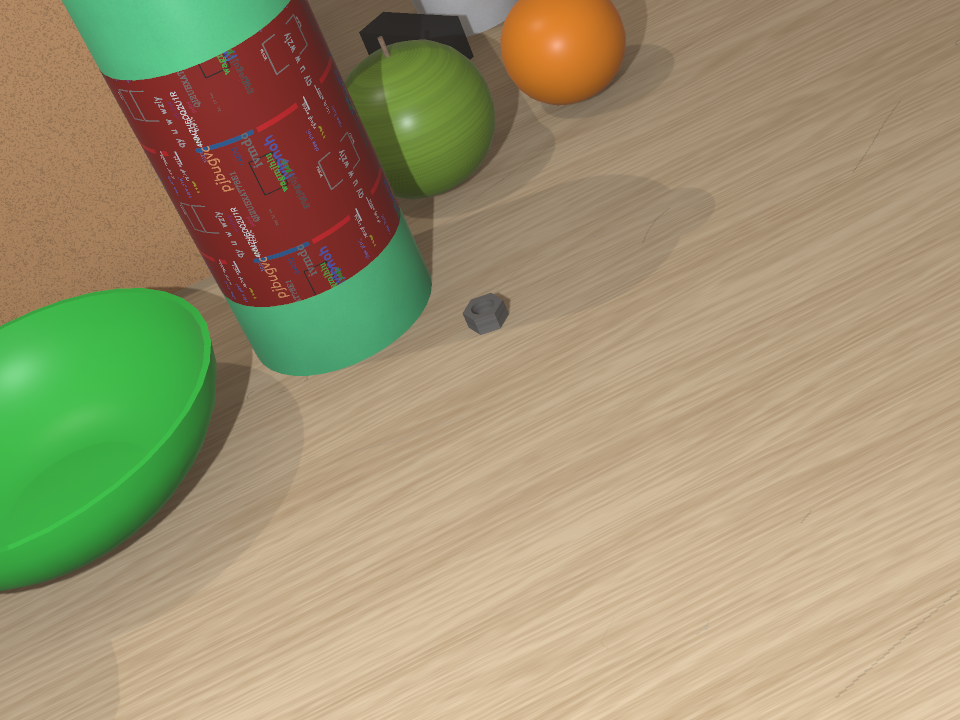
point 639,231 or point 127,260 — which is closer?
point 639,231

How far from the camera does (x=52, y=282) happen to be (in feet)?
2.579

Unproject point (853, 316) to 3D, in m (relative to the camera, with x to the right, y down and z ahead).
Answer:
(0.143, -0.017, 0.613)

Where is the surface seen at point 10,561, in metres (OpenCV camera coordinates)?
(-0.176, 0.075, 0.599)

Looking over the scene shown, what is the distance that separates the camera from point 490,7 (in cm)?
90.5

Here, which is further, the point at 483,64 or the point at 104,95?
the point at 483,64

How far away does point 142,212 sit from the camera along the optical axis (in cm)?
77.7

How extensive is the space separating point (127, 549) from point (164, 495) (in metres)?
0.040

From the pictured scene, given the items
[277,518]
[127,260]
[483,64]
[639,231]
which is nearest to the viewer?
[277,518]

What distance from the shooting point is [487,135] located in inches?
30.14

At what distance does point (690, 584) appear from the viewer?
536 millimetres

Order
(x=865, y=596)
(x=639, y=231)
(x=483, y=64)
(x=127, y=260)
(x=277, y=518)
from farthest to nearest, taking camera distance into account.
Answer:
(x=483, y=64) → (x=127, y=260) → (x=639, y=231) → (x=277, y=518) → (x=865, y=596)

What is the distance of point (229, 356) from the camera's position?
0.741m

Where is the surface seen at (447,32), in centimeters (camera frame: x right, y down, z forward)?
(-1.8, -17.9, 87.5)

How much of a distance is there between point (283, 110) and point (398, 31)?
0.270 m

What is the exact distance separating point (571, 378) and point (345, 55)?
38.1 cm

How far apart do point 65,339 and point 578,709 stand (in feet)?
1.100

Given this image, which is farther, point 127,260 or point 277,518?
point 127,260

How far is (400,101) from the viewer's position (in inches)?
29.18

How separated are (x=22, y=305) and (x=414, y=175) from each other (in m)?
0.207

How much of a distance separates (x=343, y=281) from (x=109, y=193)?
0.512 feet

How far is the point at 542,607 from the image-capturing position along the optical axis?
0.551 metres

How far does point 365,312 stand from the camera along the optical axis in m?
0.691
